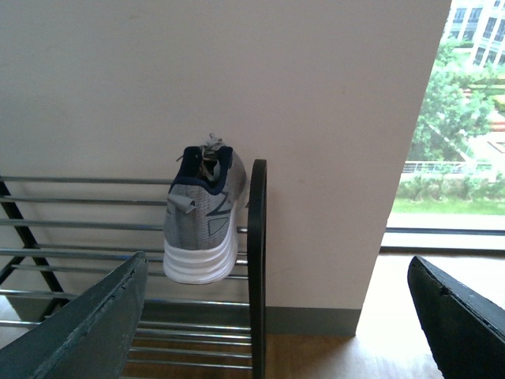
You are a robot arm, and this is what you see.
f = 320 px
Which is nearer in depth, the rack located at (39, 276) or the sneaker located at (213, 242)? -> the sneaker
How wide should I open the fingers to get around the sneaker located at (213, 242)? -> 7.9 cm
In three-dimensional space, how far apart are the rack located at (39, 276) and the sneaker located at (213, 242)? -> 56.3 cm
